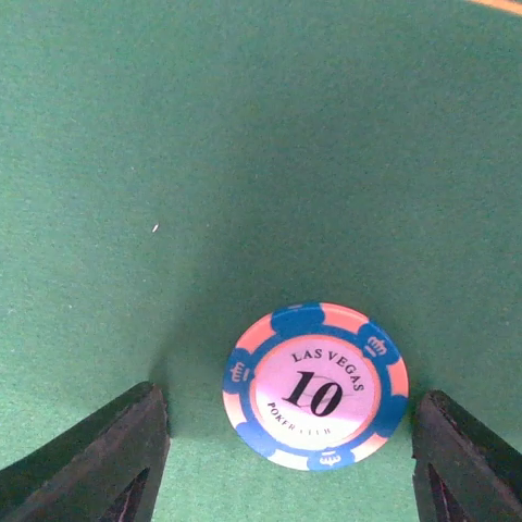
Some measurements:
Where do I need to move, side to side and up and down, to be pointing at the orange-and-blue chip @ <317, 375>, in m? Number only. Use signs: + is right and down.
0.005, -0.010

